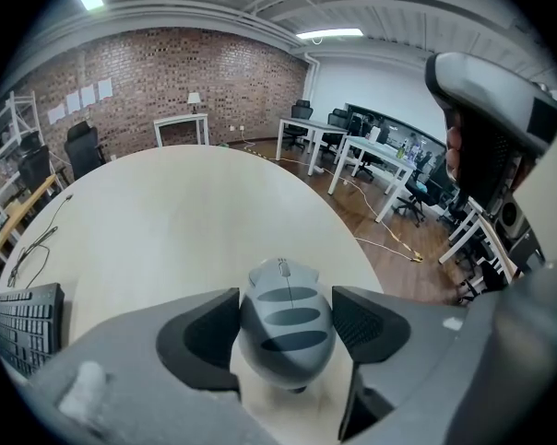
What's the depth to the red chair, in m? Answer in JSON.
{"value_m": null}
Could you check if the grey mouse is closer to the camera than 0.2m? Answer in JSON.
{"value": true}
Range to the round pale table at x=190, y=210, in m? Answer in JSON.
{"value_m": 0.197}
